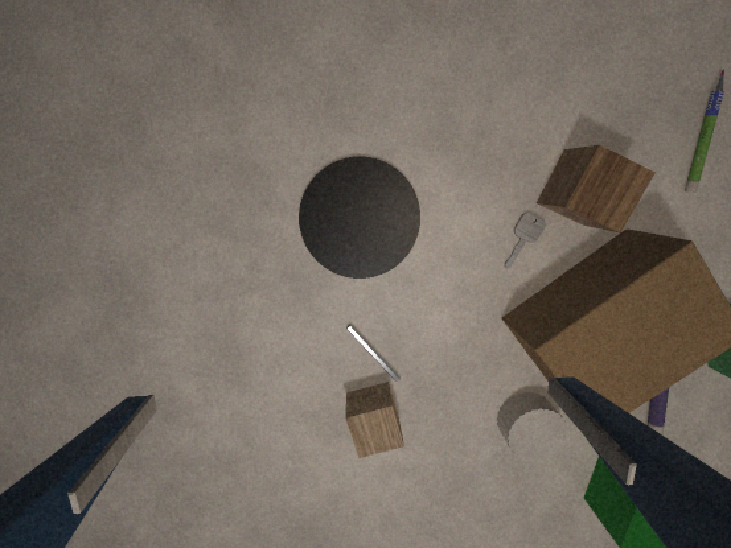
In three-dimensional space, how far apart are the key at pixel (526, 234) and the coaster at pixel (360, 217)?
Options: 0.145 m | 0.087 m | 0.243 m | 0.052 m

0.145 m

What's the depth to the block at pixel (373, 420)?
Options: 0.342 m | 0.216 m | 0.851 m | 0.539 m

0.342 m

The cap at pixel (532, 427) and the box at pixel (628, 318): which of them is farther from the lens?
Options: the cap | the box

the cap

Checking: how far is the block at pixel (373, 420) from the pen at pixel (705, 135)?
Options: 0.362 m | 0.540 m | 1.204 m | 0.807 m

0.362 m

How far is the key at pixel (526, 234) from me, looking through this camera?
Options: 0.071 m | 0.347 m | 0.205 m | 0.121 m

0.347 m

